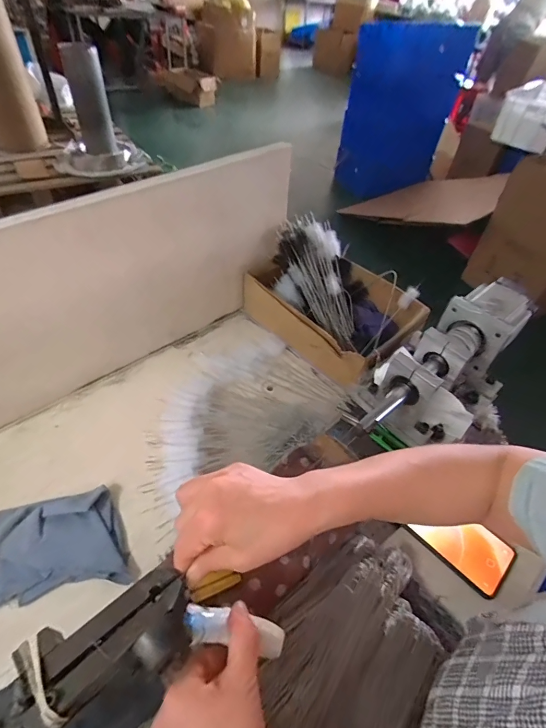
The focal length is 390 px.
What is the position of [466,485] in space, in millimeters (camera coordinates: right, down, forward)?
(164, 102, 327)

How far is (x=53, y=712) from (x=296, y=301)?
601 millimetres

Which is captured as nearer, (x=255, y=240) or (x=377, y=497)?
(x=377, y=497)

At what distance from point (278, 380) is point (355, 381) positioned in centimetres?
14.3

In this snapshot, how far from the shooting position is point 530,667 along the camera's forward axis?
0.739 feet

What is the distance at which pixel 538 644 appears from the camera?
0.236 meters

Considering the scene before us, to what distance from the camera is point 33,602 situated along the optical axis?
1.374ft

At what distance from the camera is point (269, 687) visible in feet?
1.212

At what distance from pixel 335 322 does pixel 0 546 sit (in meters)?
0.556

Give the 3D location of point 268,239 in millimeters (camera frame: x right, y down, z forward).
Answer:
(-9, -222, 694)

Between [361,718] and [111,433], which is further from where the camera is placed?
[111,433]

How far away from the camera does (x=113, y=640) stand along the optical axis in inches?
10.81

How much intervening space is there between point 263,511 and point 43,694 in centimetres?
17.8

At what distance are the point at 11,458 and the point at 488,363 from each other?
660 millimetres

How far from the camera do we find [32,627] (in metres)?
0.406

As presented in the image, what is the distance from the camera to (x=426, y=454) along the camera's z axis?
0.348 metres

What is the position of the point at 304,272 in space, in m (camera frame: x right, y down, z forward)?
(0.056, -0.163, 0.695)

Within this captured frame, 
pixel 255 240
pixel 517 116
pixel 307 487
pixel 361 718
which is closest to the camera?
pixel 307 487

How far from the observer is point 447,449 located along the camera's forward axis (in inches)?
14.07

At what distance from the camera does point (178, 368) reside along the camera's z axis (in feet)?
2.088

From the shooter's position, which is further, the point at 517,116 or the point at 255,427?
the point at 517,116

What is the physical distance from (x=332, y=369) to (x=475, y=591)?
0.341 metres

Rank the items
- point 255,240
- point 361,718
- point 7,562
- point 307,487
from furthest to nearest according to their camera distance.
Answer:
point 255,240
point 7,562
point 361,718
point 307,487
